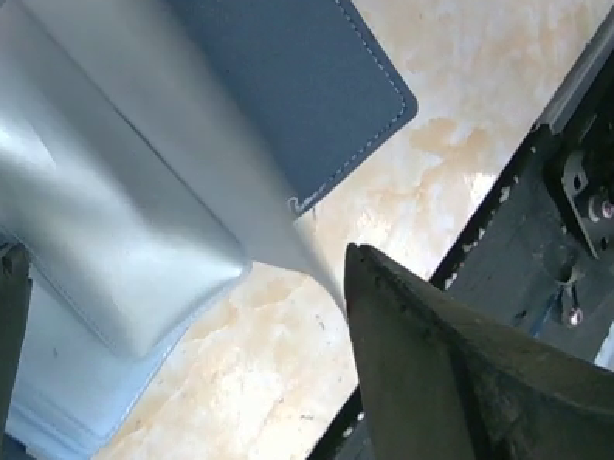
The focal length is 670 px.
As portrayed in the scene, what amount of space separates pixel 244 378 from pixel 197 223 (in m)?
0.080

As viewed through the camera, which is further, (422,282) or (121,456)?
(121,456)

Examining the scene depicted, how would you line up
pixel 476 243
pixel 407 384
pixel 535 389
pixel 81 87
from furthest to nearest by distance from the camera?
1. pixel 476 243
2. pixel 81 87
3. pixel 407 384
4. pixel 535 389

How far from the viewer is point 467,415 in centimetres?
9.1

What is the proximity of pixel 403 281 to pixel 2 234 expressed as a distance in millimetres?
82

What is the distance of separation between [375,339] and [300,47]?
0.263 feet

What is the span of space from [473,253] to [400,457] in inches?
7.58

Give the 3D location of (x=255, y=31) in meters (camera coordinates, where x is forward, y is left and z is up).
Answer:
(0.166, 0.013, 0.050)

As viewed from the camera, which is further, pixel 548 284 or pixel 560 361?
pixel 548 284

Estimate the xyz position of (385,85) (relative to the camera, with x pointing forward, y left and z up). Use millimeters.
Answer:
(185, -20, 39)

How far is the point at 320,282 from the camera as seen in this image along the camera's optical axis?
229 millimetres

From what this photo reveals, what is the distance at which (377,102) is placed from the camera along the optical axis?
0.609 feet

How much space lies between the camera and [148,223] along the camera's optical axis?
147mm

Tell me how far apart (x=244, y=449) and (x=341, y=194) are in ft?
0.304

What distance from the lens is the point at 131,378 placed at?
0.164m

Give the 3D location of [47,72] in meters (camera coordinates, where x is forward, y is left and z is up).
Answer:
(0.131, 0.054, 0.033)

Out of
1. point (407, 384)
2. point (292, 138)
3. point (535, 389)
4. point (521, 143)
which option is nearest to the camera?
point (535, 389)

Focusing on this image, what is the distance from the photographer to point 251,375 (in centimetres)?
22.1

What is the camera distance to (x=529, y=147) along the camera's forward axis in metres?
0.331

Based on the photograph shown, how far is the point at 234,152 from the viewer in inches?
6.56

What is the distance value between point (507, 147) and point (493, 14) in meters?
0.059

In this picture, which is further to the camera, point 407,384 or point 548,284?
point 548,284

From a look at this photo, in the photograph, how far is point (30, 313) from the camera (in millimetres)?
144
